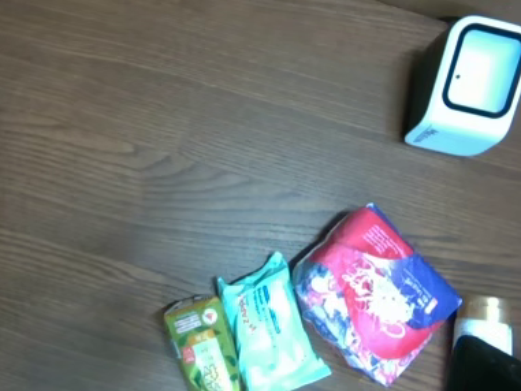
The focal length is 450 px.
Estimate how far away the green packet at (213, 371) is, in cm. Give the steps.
Physical span ~ 4.9 cm
Opposite edges: (186, 381), (237, 364)
Apparent span = sqrt((237 - 186)**2 + (381 - 364)**2) = 54 px
Distance from the camera = focal length * physical span / apparent span = 450 * 4.9 / 54 = 40.8 cm
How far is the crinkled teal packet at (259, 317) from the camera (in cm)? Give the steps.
Physical span ~ 11.6 cm
Opposite edges: (244, 278), (289, 390)
Apparent span = sqrt((289 - 244)**2 + (390 - 278)**2) = 121 px
Distance from the camera = focal length * physical span / apparent span = 450 * 11.6 / 121 = 43.1 cm
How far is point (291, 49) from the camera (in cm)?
51.2
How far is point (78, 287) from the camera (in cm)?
45.3
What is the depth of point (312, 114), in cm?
50.2
